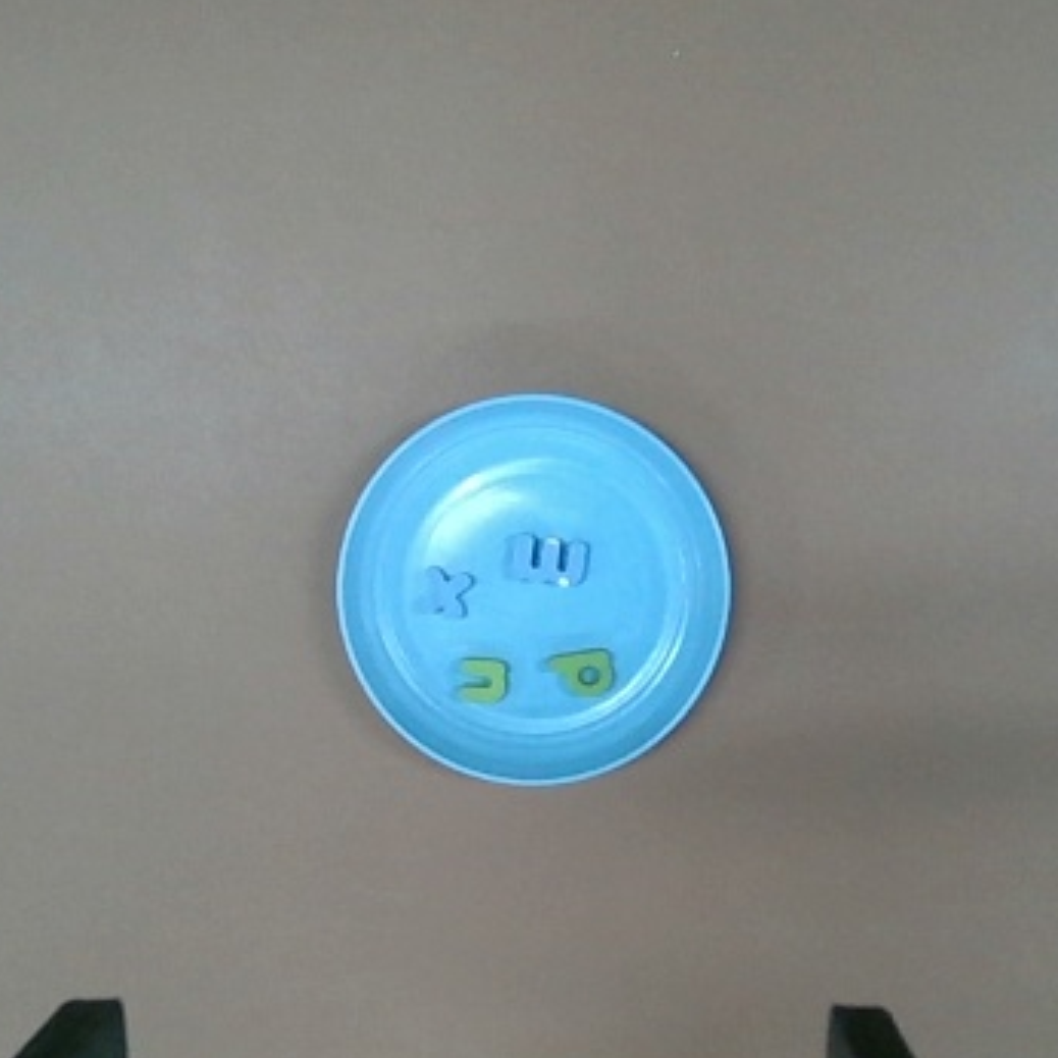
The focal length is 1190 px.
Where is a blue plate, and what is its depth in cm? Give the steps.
Position in the image: (530, 567)
Edges: (337, 590), (729, 590)
Apparent span = 729 − 337 = 392 px
Physical span ≈ 19.9 cm
Distance = focal length × physical span ÷ apparent span = 1190 × 19.9 ÷ 392 = 60.4 cm
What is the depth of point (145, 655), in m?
0.630
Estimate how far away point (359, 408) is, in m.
0.614
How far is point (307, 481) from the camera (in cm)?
61.9
